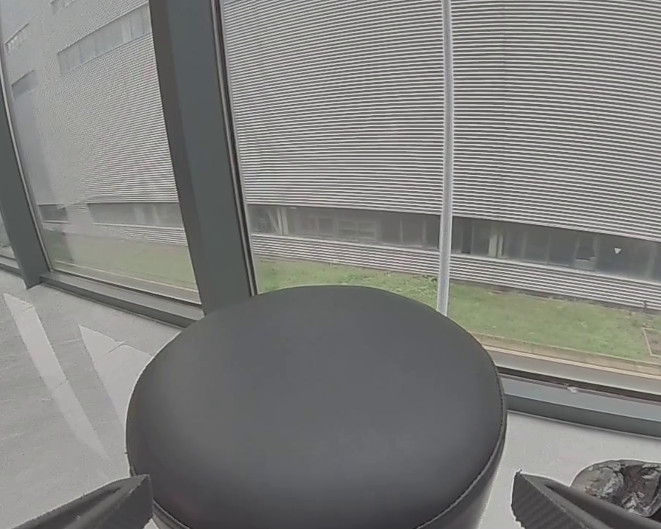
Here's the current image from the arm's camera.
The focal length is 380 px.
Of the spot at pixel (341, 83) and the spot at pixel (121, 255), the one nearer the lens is the spot at pixel (341, 83).
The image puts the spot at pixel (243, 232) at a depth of 104.6 centimetres.
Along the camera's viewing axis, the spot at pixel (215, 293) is 99.8 centimetres out.
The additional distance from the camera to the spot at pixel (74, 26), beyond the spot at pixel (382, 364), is 79.1 centimetres.
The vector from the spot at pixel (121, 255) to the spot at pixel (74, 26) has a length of 88.1 centimetres.
